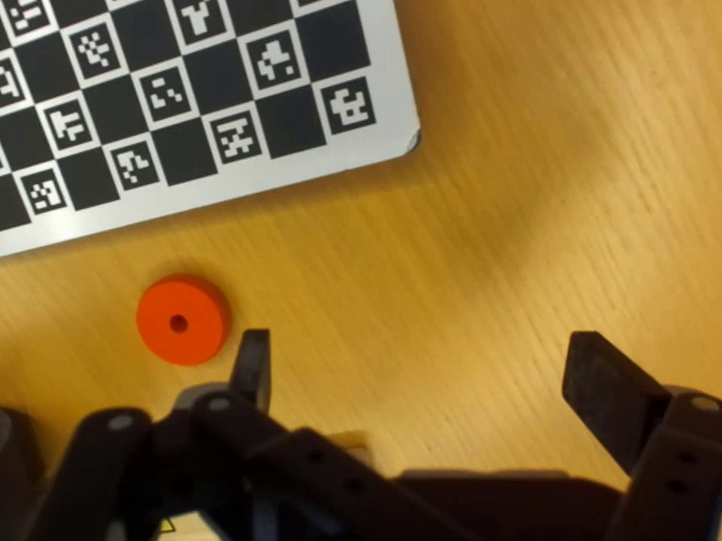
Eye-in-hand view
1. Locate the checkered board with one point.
[148, 204]
